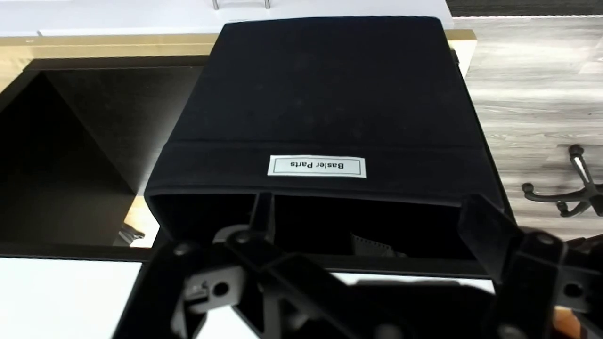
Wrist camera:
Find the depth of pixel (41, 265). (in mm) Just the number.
371
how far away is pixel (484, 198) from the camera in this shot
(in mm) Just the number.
147
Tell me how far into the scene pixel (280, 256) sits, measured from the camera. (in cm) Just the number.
10.0
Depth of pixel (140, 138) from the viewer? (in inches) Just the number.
29.5
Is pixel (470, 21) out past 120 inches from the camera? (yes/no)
no
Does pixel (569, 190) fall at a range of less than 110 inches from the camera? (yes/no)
yes
